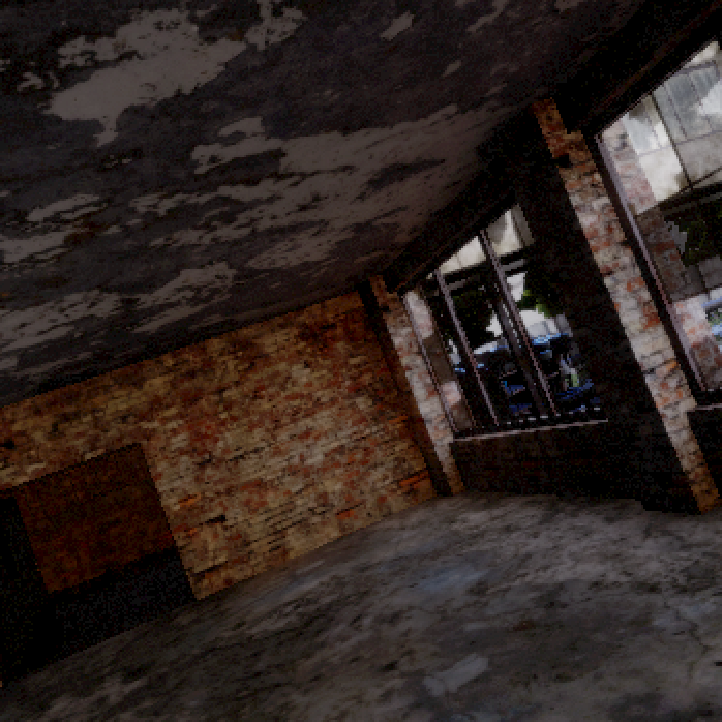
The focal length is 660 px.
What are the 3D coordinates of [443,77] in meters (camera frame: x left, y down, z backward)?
(-0.48, -1.67, -3.94)

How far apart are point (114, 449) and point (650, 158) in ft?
38.5

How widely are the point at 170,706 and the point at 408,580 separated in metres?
2.16

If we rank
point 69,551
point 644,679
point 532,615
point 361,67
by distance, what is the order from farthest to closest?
point 69,551 → point 532,615 → point 361,67 → point 644,679

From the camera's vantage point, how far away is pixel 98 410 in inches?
338

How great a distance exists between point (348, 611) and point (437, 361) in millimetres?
4423

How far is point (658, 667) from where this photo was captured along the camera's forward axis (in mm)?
2994

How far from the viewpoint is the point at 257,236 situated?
5525 millimetres

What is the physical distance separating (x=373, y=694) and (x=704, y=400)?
304 centimetres

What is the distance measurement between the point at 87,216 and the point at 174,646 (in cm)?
459

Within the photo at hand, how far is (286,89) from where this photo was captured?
3.38 meters

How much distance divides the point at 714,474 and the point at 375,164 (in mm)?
3305

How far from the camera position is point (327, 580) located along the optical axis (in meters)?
6.93

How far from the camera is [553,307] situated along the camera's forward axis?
142ft

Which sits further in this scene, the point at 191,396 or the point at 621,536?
the point at 191,396

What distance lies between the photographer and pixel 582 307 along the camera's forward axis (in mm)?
5163

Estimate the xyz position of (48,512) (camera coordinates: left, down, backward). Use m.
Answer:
(7.83, 3.78, -16.30)

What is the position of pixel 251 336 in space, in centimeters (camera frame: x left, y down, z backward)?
(156, -34, -927)

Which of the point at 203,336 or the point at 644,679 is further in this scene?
the point at 203,336

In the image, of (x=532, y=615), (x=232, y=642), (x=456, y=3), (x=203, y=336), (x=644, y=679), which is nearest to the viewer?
(x=644, y=679)

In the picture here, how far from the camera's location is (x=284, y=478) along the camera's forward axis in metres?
9.05

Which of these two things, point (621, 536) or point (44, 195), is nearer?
point (44, 195)

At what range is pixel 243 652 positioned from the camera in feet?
18.1
